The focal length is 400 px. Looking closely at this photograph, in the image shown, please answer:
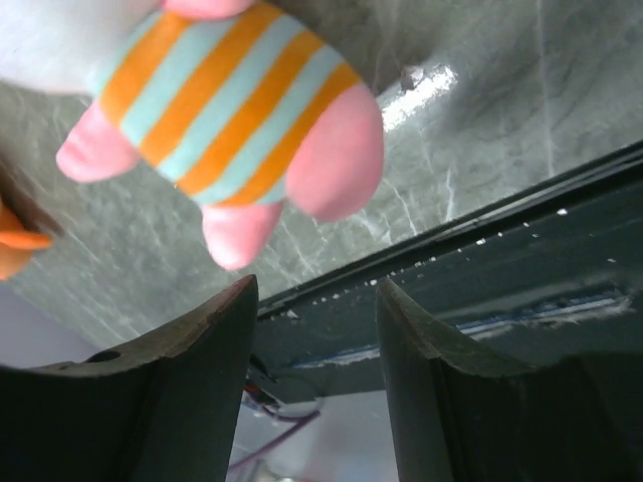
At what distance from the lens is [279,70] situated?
12.9 centimetres

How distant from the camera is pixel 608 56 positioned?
136mm

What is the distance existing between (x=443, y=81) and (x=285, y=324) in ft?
0.821

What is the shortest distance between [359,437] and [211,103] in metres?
0.457

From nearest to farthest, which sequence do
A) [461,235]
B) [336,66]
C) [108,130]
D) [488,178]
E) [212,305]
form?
[212,305] → [336,66] → [108,130] → [488,178] → [461,235]

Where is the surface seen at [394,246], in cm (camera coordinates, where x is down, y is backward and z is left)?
(0.4, -23.8, -3.9)

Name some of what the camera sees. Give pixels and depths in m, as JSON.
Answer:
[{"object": "striped belly", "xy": [226, 105], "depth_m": 0.129}, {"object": "dark rail", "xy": [472, 252], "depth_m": 0.216}]

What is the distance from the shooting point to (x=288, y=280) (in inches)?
11.92

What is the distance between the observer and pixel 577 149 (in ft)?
0.527

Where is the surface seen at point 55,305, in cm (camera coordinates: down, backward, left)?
(9.6, -56.0, 39.2)

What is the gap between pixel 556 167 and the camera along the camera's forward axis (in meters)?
0.169

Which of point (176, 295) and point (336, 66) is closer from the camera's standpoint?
point (336, 66)

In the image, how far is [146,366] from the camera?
6.8 cm

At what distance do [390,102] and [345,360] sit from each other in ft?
0.793

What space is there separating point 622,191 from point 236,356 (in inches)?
6.51

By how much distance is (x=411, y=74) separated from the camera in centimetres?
16.4

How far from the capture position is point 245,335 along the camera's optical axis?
128mm

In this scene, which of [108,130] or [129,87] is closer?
[129,87]
